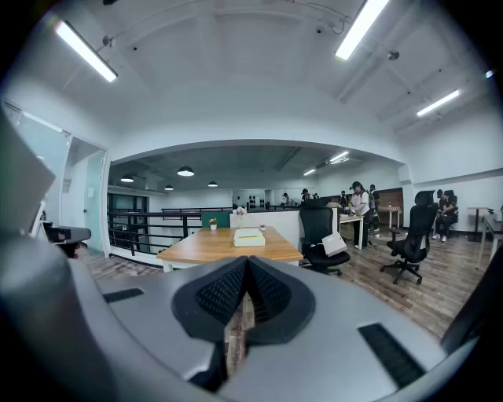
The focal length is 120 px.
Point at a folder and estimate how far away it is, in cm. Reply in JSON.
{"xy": [248, 237], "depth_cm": 92.6}
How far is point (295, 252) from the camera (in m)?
0.746
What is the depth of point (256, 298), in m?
0.084
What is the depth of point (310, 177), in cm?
618.6
